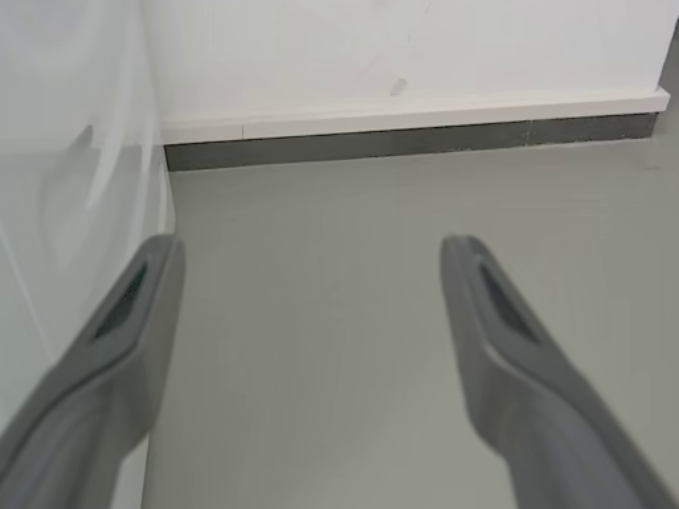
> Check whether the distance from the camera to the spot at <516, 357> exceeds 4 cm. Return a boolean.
True
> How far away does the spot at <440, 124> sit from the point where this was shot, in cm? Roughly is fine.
88 cm
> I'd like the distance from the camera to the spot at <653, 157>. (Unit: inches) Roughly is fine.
36 in
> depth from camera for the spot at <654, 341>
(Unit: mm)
671 mm
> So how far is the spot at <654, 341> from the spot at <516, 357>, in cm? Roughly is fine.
65 cm
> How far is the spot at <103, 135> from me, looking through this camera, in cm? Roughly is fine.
48 cm
